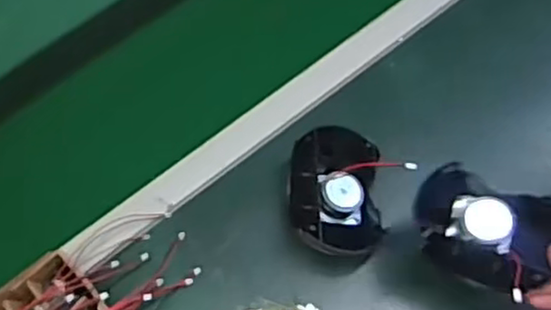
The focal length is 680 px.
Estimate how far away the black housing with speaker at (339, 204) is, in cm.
70.9
